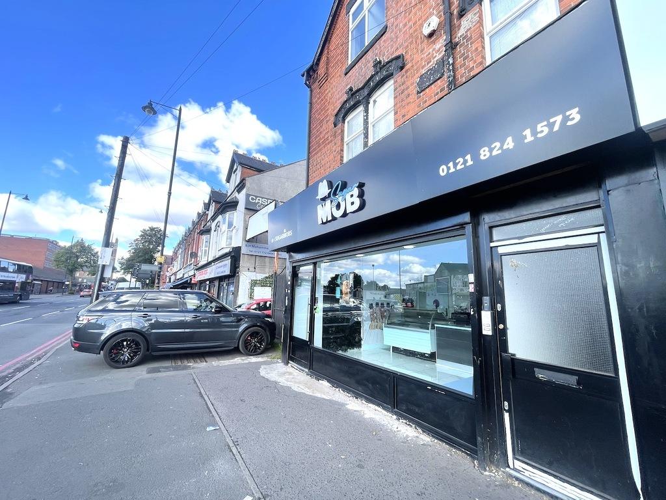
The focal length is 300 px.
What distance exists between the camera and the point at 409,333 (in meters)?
5.31

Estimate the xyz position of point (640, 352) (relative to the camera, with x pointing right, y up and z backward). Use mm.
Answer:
(2169, -722, -2080)

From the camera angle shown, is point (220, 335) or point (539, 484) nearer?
point (539, 484)

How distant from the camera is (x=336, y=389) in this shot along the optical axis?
530 centimetres

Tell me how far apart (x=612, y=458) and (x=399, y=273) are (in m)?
3.73

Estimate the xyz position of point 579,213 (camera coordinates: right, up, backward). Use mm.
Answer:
(2148, 314, -2570)

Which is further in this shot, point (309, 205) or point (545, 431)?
point (309, 205)

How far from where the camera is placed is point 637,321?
6.91 feet

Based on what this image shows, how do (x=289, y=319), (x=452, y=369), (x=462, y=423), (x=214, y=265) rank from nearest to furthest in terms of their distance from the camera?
(x=462, y=423)
(x=452, y=369)
(x=289, y=319)
(x=214, y=265)

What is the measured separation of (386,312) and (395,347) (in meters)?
0.81

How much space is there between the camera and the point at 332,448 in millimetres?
3340

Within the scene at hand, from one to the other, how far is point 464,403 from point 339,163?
5235 millimetres

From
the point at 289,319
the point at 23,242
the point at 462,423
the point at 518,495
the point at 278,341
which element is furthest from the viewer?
the point at 23,242

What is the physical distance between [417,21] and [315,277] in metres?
5.04

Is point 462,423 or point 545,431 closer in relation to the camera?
point 545,431

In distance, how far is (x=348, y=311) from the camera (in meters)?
6.39

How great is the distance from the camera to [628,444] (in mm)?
2186

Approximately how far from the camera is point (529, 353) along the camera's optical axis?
2.75 meters

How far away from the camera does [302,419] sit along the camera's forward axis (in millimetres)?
4070

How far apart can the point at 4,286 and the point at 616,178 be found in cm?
3487

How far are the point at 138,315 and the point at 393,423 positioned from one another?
6.10 m

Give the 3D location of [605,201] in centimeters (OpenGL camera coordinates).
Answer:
(217, 38, -235)

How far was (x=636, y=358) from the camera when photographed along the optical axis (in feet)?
6.89
